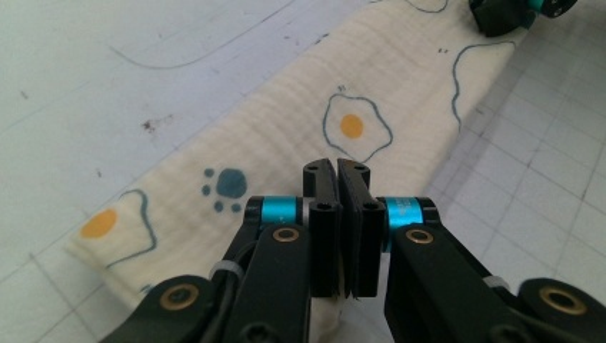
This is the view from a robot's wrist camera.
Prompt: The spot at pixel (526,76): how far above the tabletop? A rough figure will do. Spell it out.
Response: zero millimetres

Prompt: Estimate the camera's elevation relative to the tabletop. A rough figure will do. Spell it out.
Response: one hundred twelve millimetres

